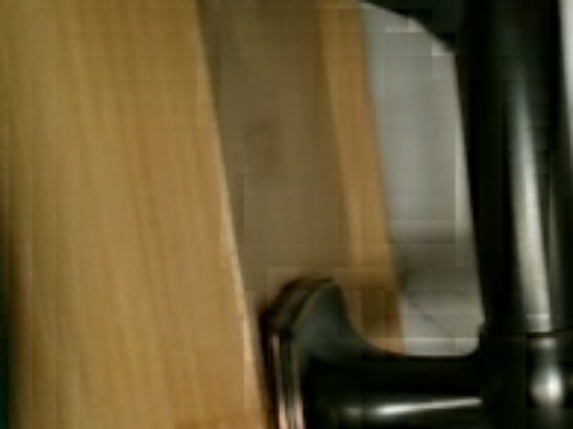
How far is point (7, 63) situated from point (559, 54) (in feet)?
0.310

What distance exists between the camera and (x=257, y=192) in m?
0.172

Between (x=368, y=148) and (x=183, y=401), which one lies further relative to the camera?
(x=368, y=148)

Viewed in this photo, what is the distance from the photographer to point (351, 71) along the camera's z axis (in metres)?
0.246

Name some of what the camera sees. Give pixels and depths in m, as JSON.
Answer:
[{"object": "flared post", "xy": [357, 406], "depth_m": 0.174}, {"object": "long black handle", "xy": [524, 186], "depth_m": 0.166}]

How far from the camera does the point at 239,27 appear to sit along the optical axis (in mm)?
173

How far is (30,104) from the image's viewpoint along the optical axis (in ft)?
0.466

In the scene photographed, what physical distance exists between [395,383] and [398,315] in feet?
0.288

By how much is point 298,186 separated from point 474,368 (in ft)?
0.181

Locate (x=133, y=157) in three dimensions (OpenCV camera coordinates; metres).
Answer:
(-0.022, -0.008, 0.139)

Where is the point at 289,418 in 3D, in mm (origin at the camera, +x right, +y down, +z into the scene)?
(1, 36, 162)

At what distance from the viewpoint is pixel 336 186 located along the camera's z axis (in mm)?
231

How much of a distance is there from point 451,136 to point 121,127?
0.451ft

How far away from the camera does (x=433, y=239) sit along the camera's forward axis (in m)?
0.262

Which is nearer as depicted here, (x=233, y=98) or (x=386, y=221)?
(x=233, y=98)

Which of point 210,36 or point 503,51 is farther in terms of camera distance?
point 503,51

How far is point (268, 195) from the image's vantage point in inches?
7.03

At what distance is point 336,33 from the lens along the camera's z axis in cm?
24.0
